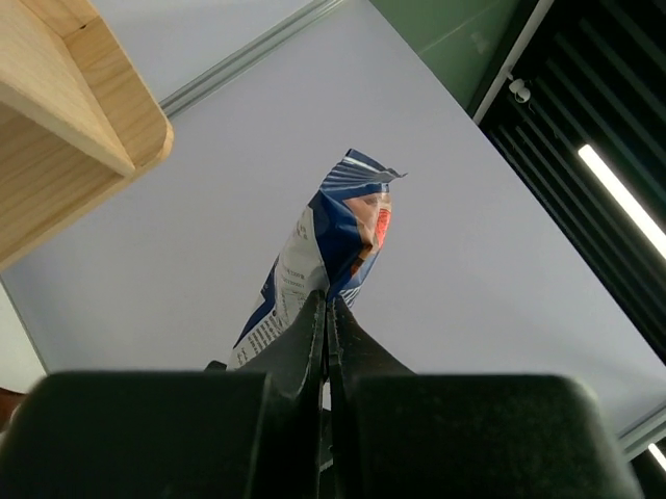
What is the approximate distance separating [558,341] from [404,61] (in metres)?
0.63

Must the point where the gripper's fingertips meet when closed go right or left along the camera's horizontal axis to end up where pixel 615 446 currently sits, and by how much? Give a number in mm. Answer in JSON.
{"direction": "right", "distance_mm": 23}

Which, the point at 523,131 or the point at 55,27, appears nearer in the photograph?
the point at 55,27

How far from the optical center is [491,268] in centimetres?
76.8

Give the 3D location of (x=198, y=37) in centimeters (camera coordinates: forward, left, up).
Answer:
(76.0, 25.8, 40.8)

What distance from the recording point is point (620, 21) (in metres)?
1.58

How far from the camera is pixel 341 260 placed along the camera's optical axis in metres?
0.13

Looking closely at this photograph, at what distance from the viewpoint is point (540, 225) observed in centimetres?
77.2

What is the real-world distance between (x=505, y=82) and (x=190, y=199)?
82.92 inches

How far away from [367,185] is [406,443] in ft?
0.40

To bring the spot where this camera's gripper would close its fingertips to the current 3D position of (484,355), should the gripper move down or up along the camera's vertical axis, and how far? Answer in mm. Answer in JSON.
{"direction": "down", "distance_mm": 169}

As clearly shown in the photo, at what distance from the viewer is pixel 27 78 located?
30.2cm

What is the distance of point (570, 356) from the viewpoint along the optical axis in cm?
73.6

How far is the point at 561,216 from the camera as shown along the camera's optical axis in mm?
2585

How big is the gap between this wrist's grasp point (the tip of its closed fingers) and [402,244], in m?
0.65

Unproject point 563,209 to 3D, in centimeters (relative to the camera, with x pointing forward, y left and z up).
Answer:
(252.6, -143.6, 27.6)

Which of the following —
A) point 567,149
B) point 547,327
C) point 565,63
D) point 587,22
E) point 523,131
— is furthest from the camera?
point 523,131

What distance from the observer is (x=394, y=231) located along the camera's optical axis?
2.601ft

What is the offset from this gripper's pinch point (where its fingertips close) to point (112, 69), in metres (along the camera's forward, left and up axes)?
(0.292, 0.242, 0.222)

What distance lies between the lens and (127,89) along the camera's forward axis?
434 millimetres

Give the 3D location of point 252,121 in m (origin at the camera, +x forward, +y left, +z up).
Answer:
(0.850, 0.173, 0.278)

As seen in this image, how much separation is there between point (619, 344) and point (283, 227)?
0.66 meters

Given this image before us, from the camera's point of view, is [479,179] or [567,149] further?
[567,149]

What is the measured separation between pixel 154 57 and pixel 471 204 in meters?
0.66

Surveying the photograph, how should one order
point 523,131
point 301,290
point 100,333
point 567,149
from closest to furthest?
point 301,290, point 100,333, point 567,149, point 523,131

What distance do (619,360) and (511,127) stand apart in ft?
6.91

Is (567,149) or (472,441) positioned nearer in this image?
(472,441)
